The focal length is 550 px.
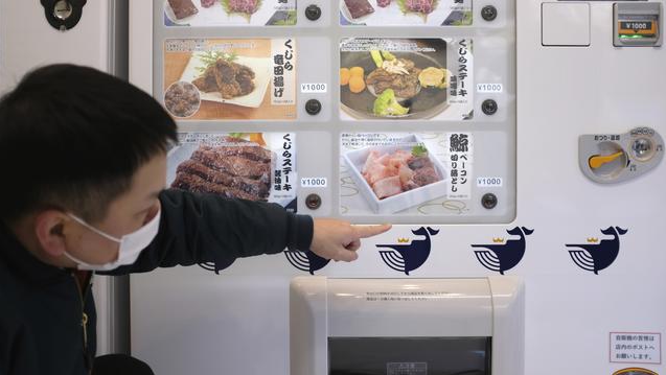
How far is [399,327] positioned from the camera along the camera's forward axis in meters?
1.16

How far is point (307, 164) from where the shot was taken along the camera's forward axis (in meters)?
1.21

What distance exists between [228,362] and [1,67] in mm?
804

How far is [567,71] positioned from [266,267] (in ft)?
2.56

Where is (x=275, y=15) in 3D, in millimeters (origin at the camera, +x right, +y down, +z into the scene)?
(-127, -381, 1219)

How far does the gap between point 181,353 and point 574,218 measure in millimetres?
907

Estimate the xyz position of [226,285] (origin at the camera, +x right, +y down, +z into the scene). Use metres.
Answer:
(-0.23, 0.21, 1.21)

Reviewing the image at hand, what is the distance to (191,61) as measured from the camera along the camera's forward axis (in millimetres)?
1221

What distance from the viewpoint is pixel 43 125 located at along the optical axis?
0.73 meters

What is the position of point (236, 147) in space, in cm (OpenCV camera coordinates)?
(-21, -9, 121)

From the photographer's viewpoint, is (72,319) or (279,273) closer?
(72,319)

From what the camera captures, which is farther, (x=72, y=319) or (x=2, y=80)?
(x=2, y=80)

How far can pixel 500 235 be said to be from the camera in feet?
3.92

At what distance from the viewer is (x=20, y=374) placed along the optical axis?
839 millimetres

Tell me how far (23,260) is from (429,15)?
92cm

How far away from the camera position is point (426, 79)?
1.21 m

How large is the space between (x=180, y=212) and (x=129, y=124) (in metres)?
0.33

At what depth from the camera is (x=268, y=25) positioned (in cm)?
122

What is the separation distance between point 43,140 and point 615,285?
113 centimetres

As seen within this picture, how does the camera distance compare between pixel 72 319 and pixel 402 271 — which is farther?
pixel 402 271

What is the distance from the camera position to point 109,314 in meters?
1.22
